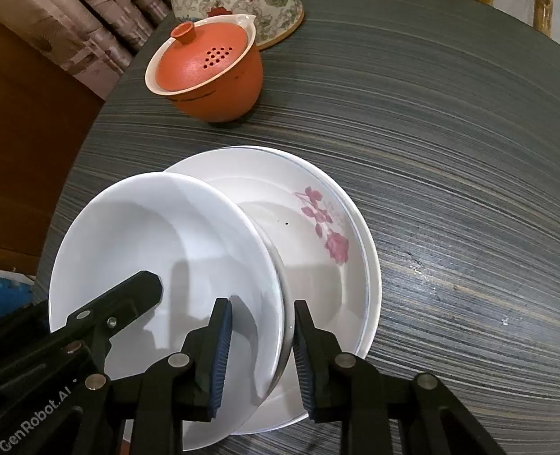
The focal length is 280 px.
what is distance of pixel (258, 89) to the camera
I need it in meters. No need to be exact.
0.20m.
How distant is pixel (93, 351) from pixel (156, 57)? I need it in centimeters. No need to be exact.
21cm.
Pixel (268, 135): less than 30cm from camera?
Yes.
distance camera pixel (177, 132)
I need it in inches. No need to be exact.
9in.
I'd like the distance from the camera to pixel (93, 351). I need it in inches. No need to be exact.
3in.
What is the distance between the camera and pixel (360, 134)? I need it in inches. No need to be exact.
8in.
